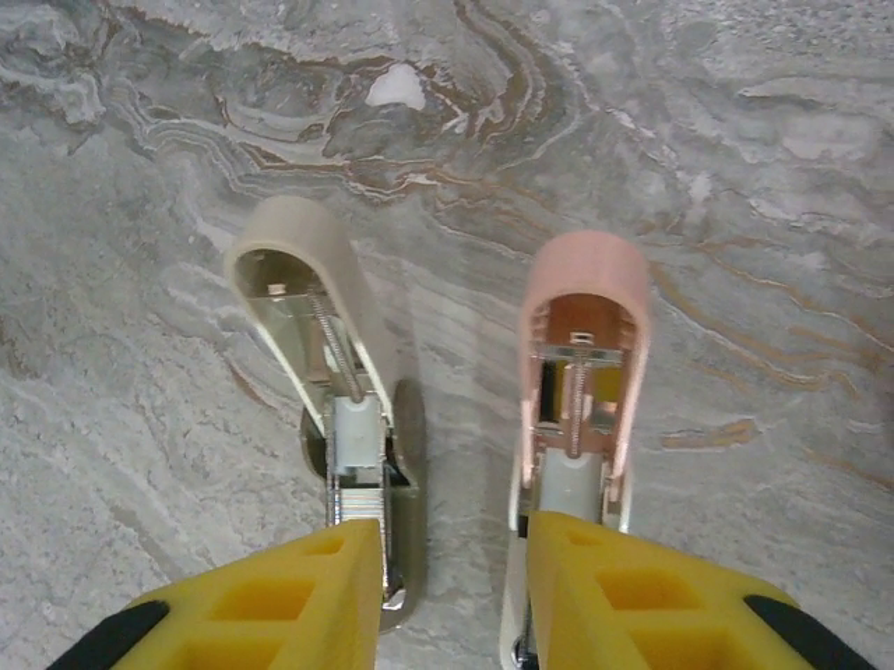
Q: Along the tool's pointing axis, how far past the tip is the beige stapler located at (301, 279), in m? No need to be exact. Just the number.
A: 0.04
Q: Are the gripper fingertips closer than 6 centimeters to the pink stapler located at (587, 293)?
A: Yes
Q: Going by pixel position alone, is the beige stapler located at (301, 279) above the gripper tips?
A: Yes
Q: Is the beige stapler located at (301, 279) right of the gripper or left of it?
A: left
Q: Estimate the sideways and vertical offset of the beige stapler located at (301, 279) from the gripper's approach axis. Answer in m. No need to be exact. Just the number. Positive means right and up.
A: (-0.03, 0.03)
